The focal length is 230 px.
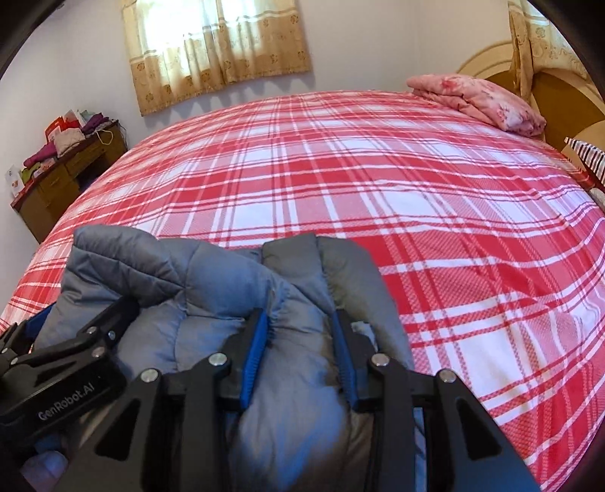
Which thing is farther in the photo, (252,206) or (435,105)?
(435,105)

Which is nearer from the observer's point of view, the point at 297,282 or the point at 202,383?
the point at 202,383

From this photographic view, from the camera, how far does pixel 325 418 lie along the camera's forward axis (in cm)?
6.7

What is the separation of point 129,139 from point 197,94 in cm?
85.1

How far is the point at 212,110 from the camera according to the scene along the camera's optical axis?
1.569 metres

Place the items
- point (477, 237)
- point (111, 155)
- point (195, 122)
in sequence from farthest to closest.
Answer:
point (111, 155) > point (195, 122) > point (477, 237)

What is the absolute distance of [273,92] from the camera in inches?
59.41

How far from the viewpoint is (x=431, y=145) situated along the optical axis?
12.43 inches

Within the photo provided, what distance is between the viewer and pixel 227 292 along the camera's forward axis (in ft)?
0.338

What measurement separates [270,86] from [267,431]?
6.601 ft

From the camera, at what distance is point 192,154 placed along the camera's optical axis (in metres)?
0.408

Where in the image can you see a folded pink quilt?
(480, 102)

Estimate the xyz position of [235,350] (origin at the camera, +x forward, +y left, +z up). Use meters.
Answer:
(0.077, 0.021, -0.033)

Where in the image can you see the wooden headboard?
(560, 98)

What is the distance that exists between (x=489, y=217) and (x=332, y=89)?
6.120 ft

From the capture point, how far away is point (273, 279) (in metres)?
0.115

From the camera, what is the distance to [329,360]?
0.291 feet

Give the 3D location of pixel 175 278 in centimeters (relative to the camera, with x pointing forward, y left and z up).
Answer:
(9.9, 5.6, -0.9)

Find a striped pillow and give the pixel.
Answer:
(586, 159)

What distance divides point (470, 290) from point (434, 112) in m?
0.661
